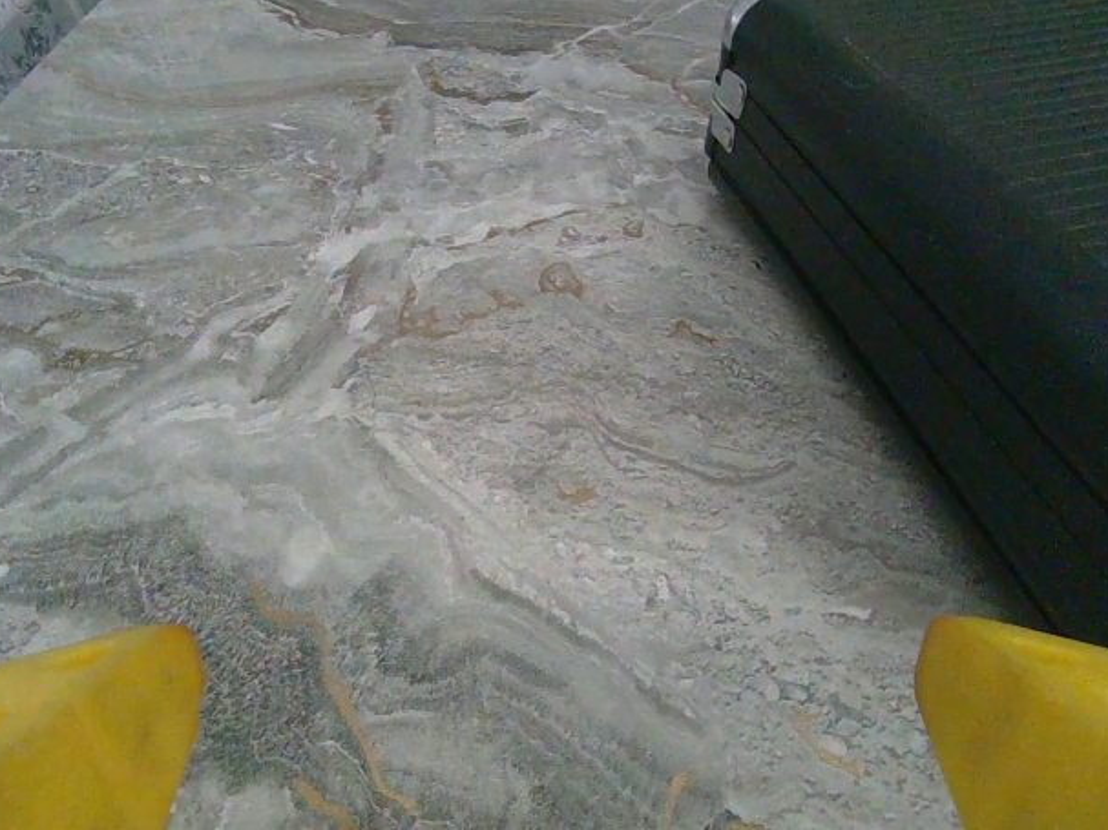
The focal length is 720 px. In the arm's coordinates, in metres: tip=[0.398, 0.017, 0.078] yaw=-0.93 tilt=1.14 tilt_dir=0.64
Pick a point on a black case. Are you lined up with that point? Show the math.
Black case: pixel (935, 228)
Spot straight below the gripper: (553, 770)
Offset right in the picture ≈ 0.079 m
Offset up in the picture ≈ 0.088 m
Picture right, in the arm's axes = (cos(yaw), sin(yaw)) = (cos(-0.93), sin(-0.93)) = (0.598, -0.802)
Picture up, in the arm's axes = (-sin(yaw), cos(yaw)) = (0.802, 0.598)
Move = offset right × picture right + offset up × picture up = 0.079 × (0.598, -0.802) + 0.088 × (0.802, 0.598) = (0.118, -0.011) m
New position = tip + move = (0.398, 0.017) + (0.118, -0.011) = (0.516, 0.006) m
Distance to move = √(0.118² + (-0.011)²) = 0.119 m
Lined up (within 0.02 m)? 0.119 ≥ 0.02, so no
